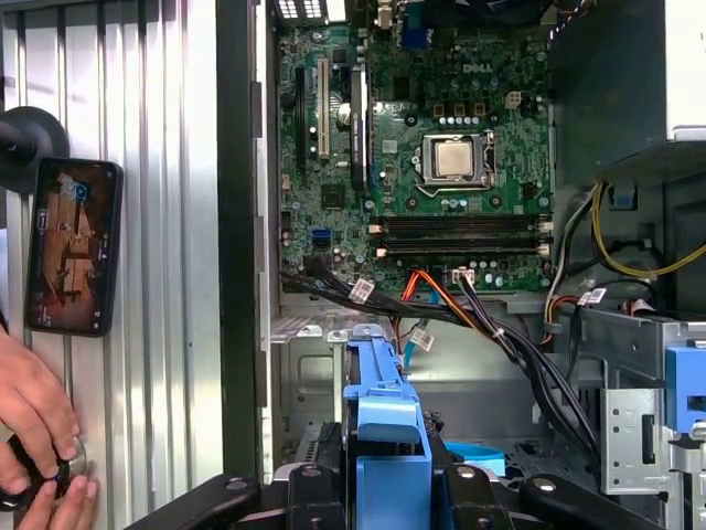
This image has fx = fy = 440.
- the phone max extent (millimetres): 164
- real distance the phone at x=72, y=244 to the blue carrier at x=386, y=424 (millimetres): 401
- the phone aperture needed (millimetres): 83
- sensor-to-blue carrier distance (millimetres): 121
